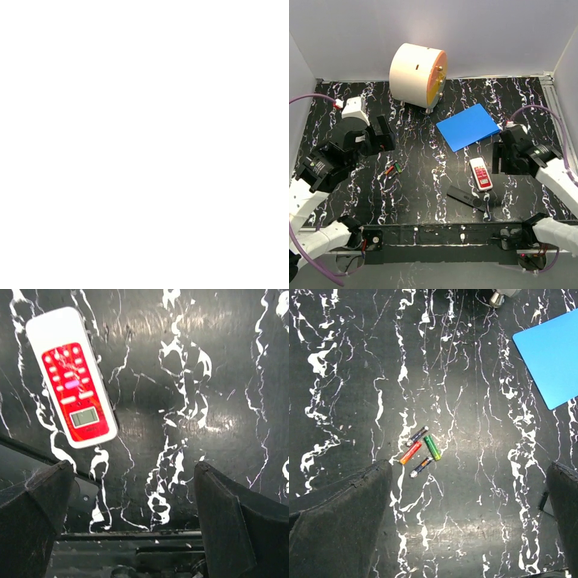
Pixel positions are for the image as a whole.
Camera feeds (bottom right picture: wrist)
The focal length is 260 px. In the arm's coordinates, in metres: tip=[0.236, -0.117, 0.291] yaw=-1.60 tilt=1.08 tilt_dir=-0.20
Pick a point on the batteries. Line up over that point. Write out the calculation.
Batteries: at (431, 447)
Going straight down, the gripper lands at: (417, 476)
Offset right in the picture ≈ 0.020 m
Offset up in the picture ≈ 0.045 m
Picture right, in the arm's axes = (cos(yaw), sin(yaw)) = (cos(-1.60), sin(-1.60)) = (-0.029, -1.000)
Picture up, in the arm's axes = (-sin(yaw), cos(yaw)) = (1.000, -0.029)
Move = offset right × picture right + offset up × picture up = 0.020 × (-0.029, -1.000) + 0.045 × (1.000, -0.029) = (0.044, -0.021) m
New position = tip + move = (0.236, -0.117) + (0.044, -0.021) = (0.280, -0.138) m
Length of the move = √(0.044² + (-0.021)²) = 0.049 m
Already lined up (within 0.02 m)? 0.049 ≥ 0.02, so no
